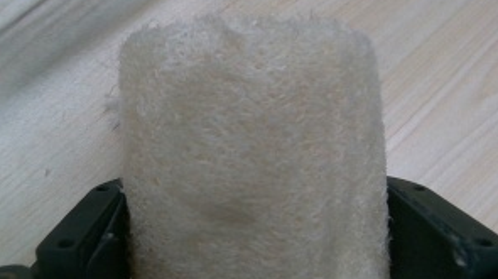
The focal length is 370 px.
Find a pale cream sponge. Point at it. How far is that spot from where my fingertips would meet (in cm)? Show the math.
Where the fingertips would meet: pixel (252, 202), depth ≈ 11.4 cm
Pale cream sponge: pixel (254, 173), depth ≈ 6.8 cm
Ahead = object depth - fingertip depth = 6.8 - 11.4 = -4.6 cm
Right of the fingertips ≈ -0.4 cm
Down from the fingertips ≈ -0.8 cm
Straight-line distance = √(ahead² + right² + down²) = √((-4.6)² + (-0.4)² + (-0.8)²) = 4.7 cm
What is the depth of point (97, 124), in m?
0.12
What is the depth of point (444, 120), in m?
0.16
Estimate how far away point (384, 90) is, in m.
0.14
